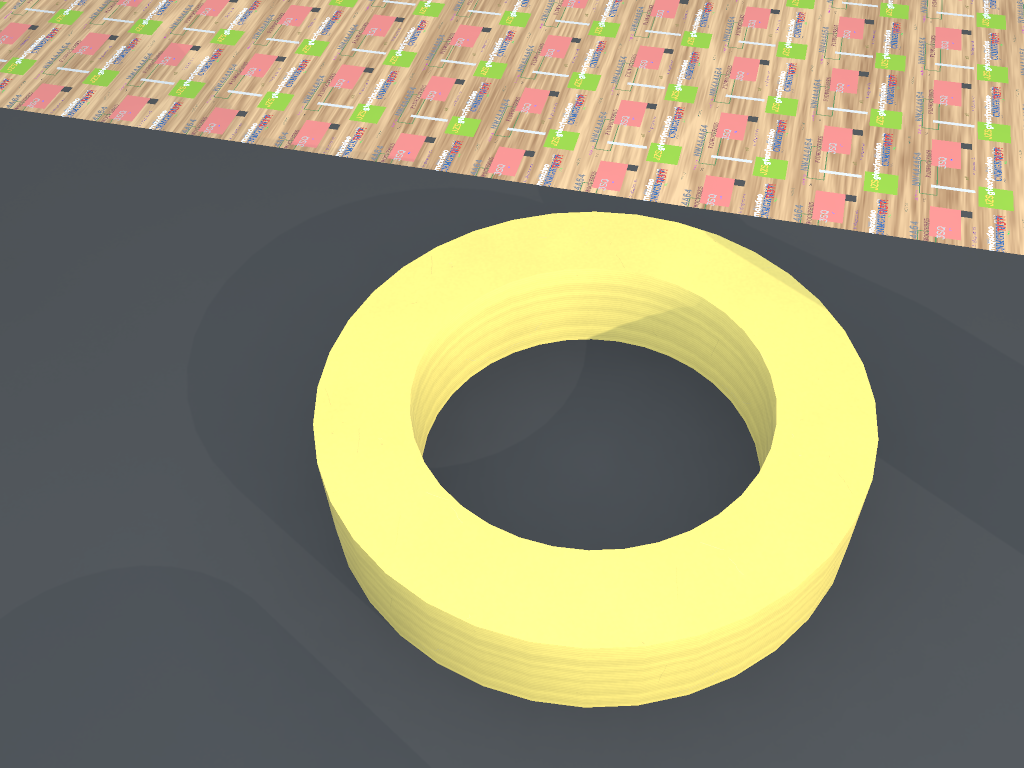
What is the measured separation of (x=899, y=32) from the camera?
1754 mm

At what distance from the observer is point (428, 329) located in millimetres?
241

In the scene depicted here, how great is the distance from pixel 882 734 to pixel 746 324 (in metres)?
0.088

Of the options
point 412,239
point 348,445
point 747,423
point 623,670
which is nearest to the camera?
point 623,670

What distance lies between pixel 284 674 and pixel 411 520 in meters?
0.041

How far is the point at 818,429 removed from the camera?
0.219 metres

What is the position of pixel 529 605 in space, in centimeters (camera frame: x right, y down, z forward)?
(0.3, 4.0, 19.6)

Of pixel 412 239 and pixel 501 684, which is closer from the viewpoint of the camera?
pixel 501 684

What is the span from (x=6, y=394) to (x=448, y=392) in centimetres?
10.8

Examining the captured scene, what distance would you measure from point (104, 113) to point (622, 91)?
2.623 feet

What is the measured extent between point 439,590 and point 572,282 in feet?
0.289

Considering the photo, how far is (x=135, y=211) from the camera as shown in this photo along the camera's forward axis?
308 mm

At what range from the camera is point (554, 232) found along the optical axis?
26.0 cm

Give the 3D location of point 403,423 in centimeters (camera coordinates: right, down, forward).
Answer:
(-2.2, 0.8, 22.4)

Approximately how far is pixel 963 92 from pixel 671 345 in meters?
1.582

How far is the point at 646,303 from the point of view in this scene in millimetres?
256

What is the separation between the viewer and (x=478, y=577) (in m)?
0.200

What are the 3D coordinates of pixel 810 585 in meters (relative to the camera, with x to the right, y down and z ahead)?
(0.056, 0.037, 0.203)

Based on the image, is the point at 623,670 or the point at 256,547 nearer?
the point at 623,670

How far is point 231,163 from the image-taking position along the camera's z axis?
0.321 meters

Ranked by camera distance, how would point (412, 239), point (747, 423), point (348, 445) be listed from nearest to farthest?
point (348, 445) → point (747, 423) → point (412, 239)

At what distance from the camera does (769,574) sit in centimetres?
19.8
